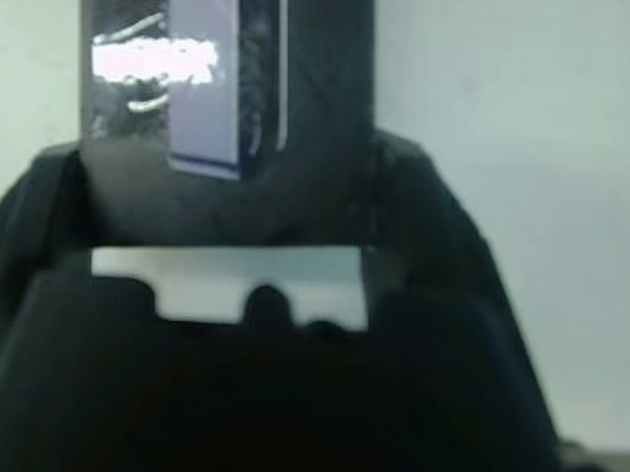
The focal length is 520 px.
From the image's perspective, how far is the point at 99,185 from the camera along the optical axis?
0.313ft

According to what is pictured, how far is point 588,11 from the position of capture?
0.180 m

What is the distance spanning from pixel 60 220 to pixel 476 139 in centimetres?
13.0

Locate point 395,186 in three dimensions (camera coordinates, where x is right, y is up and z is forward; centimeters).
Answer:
(1.4, 0.9, 9.5)

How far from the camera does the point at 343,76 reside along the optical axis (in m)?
0.098

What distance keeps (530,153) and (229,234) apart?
11.7 cm

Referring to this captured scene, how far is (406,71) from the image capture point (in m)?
0.161

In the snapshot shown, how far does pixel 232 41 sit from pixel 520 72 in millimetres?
115

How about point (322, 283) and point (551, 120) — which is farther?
point (551, 120)

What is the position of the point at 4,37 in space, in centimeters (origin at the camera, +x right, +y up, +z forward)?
(-8.3, 5.3, 12.4)

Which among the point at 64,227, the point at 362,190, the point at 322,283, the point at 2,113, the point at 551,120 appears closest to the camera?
the point at 64,227

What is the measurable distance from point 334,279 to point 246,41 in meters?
0.082

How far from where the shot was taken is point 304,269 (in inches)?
5.99

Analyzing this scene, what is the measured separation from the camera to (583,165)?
0.596 ft

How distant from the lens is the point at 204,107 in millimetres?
93

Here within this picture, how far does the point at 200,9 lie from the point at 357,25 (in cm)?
3.0

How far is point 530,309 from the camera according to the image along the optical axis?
0.178 m

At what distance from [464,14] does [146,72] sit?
0.371 feet

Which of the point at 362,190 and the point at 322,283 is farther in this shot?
the point at 322,283

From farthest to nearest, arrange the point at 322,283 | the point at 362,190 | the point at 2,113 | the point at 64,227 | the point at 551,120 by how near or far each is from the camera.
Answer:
1. the point at 551,120
2. the point at 322,283
3. the point at 2,113
4. the point at 362,190
5. the point at 64,227

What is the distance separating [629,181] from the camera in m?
0.188

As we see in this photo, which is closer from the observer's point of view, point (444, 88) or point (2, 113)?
point (2, 113)

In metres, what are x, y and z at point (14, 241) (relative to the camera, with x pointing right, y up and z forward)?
(-0.045, -0.001, 0.072)
